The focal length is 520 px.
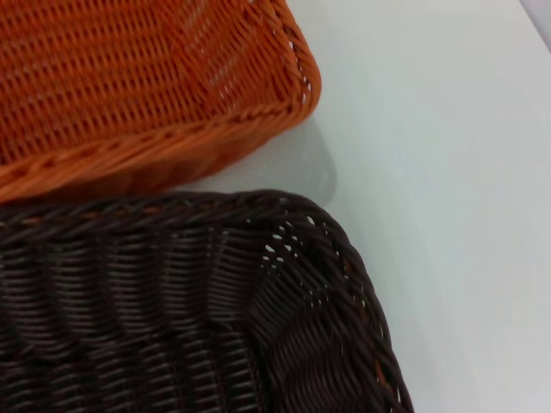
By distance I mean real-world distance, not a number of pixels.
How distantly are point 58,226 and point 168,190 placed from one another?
10.7 centimetres

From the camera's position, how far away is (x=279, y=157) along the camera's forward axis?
0.344 metres

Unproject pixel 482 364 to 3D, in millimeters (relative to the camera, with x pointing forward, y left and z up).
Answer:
(311, -119, -93)

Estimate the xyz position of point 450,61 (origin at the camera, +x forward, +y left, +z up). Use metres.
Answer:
(0.418, -0.135, 0.116)

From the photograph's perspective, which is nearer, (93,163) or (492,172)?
(93,163)

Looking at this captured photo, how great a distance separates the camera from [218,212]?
9.03 inches

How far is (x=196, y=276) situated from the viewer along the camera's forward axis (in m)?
0.255

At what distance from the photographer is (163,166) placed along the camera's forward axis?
25.2cm

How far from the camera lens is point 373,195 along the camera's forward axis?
0.347 meters

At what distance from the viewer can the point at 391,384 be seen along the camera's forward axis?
0.678 ft

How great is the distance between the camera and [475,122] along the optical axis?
1.299 feet

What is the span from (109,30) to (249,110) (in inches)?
6.22

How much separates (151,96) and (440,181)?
203mm

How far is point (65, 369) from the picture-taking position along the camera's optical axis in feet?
0.837

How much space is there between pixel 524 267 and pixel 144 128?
0.861 ft

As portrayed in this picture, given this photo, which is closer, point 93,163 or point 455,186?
point 93,163

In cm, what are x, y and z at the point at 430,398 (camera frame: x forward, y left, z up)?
(29.6, -8.3, -10.8)

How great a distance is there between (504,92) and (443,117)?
0.216 ft

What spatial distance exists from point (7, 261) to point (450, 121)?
0.309 metres

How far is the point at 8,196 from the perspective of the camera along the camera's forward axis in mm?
204

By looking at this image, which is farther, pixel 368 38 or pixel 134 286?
pixel 368 38
